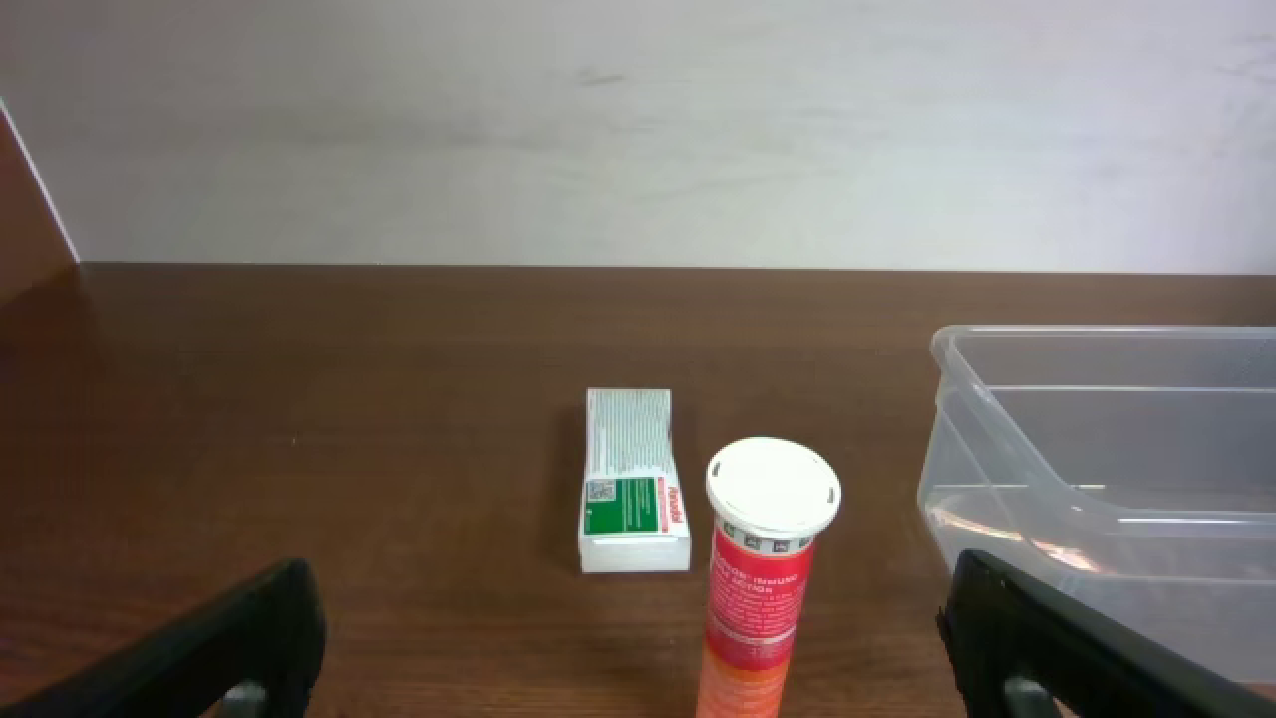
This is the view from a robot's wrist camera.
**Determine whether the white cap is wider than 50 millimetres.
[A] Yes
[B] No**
B

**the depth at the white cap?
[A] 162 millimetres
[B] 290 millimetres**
A

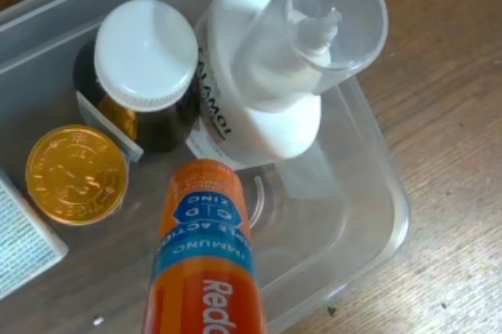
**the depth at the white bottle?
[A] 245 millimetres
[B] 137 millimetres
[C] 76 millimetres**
B

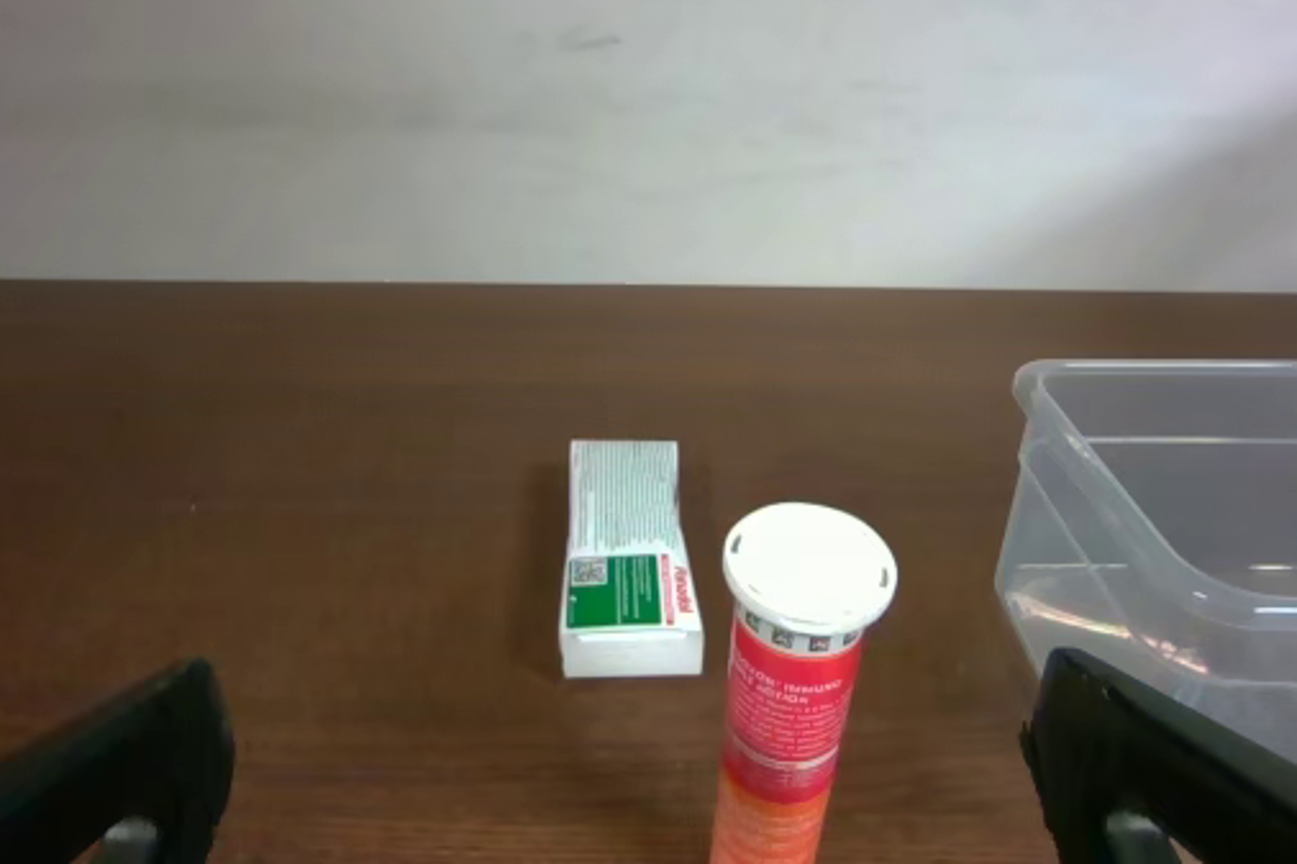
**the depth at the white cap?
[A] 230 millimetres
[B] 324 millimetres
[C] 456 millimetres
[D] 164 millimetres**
D

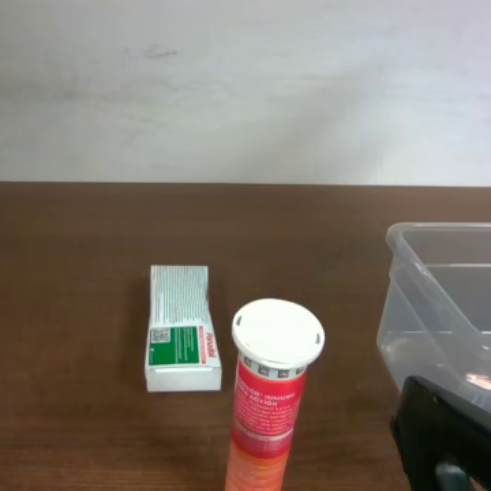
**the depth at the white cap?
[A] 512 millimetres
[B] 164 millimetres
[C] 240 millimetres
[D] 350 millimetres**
B

